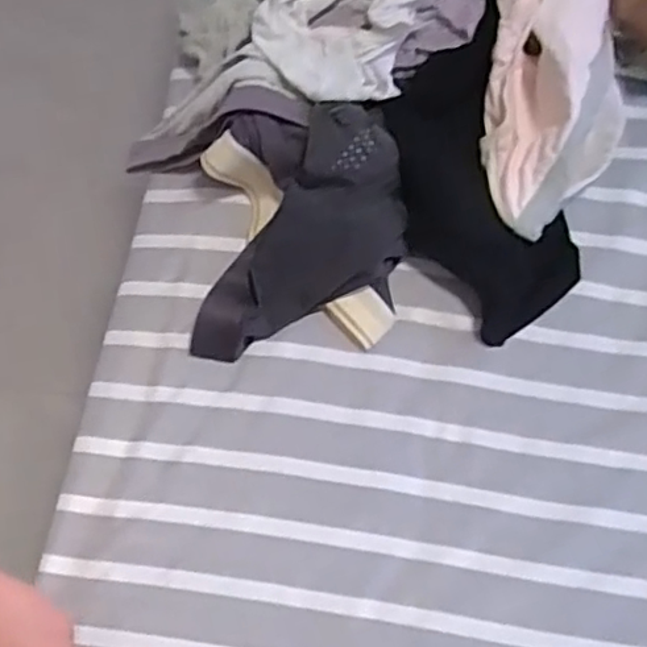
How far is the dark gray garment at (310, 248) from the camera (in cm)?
60.3
